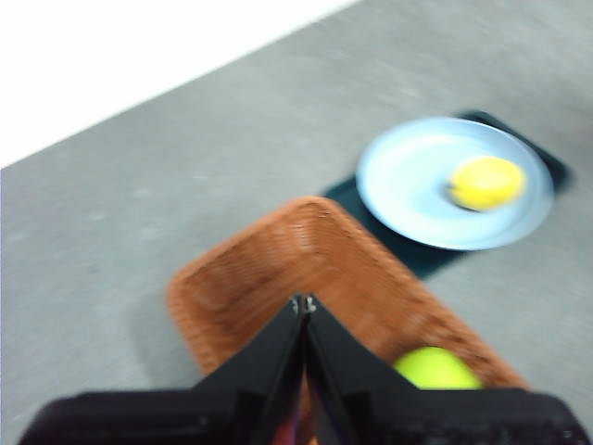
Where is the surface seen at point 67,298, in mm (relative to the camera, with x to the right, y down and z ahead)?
(-275, 88, 492)

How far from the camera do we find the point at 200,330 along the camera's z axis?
0.380 m

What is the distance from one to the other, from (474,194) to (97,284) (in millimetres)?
440

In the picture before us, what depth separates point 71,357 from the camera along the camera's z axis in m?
0.446

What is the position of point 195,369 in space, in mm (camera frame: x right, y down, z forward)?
(-108, 146, 420)

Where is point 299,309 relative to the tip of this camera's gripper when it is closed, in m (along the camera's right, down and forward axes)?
(-0.001, -0.003, -0.014)

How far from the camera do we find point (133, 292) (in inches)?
19.10

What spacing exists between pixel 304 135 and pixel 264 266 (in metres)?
0.235

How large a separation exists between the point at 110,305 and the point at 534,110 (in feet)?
1.951

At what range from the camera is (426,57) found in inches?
26.83

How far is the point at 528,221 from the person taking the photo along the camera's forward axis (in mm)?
469

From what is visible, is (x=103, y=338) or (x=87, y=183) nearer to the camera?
(x=103, y=338)

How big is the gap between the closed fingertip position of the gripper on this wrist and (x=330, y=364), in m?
0.046

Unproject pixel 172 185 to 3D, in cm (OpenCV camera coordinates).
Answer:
(-18.1, -5.2, 58.3)

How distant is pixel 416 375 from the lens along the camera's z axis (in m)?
0.314

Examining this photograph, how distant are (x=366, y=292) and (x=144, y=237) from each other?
291 mm

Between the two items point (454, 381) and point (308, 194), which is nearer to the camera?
point (454, 381)

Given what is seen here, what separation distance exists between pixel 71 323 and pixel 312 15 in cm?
65.2

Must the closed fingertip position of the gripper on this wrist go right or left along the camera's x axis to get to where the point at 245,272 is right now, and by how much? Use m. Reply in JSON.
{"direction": "left", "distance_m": 0.062}

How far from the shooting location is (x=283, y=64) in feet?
2.367

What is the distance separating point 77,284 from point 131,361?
0.133 metres

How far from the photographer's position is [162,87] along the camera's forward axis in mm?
706

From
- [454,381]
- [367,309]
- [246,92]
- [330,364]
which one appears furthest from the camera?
[246,92]

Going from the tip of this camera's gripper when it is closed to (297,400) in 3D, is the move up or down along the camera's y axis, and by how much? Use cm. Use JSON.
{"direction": "down", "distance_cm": 2.0}

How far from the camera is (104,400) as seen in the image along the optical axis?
0.183 feet

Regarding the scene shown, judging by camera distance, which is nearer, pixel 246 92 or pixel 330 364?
pixel 330 364

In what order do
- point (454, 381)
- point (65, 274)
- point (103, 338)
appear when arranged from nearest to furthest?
1. point (454, 381)
2. point (103, 338)
3. point (65, 274)
